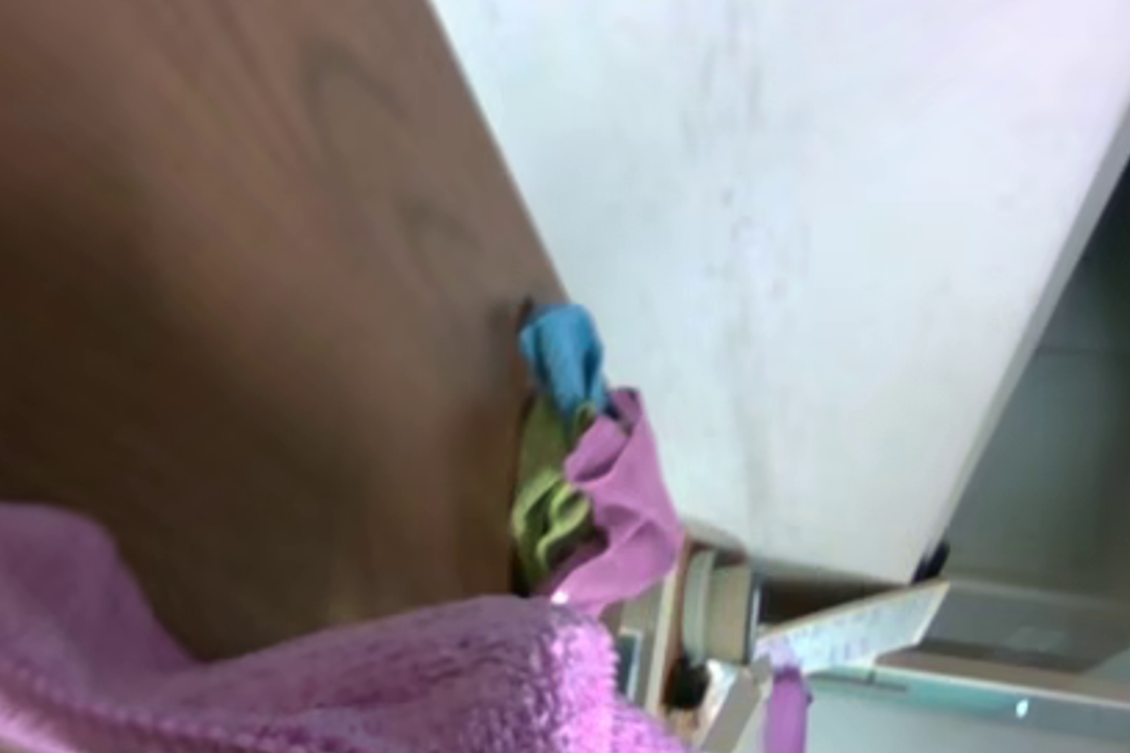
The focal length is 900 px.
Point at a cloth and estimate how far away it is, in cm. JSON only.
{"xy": [558, 339], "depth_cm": 63.6}
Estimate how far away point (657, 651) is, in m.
1.337
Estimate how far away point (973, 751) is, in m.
3.013
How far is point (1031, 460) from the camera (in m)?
1.207
